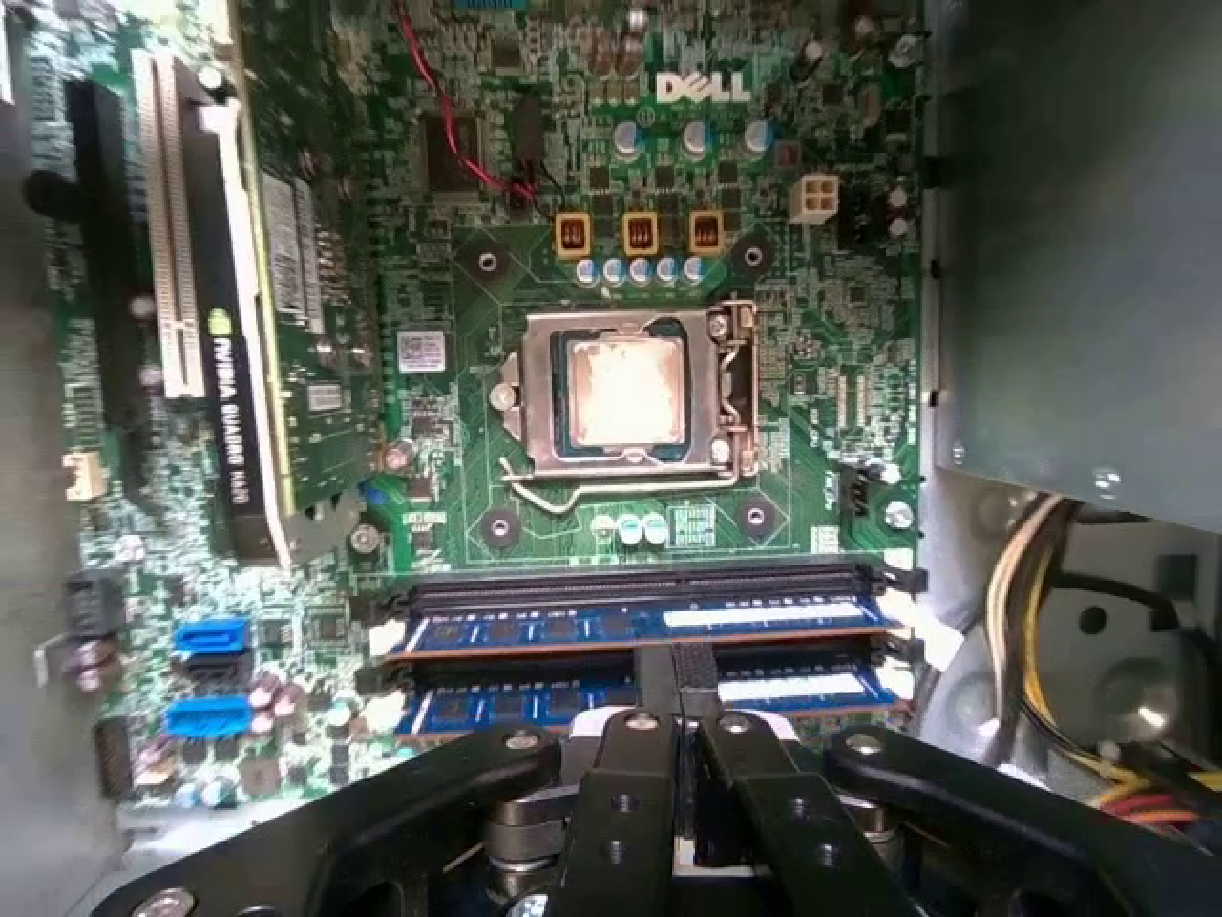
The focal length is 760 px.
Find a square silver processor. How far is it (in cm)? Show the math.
Pixel: (625, 377)
Endpoints: (568, 390), (684, 390)
Apparent size = 684 - 568 = 116 px
Actual size ≈ 3.3 cm
Depth = focal length × actual size / apparent size = 760 × 3.3 / 116 = 21.6 cm
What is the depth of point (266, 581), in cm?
21.8
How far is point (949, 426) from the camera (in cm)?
22.4
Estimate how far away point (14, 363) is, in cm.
19.4
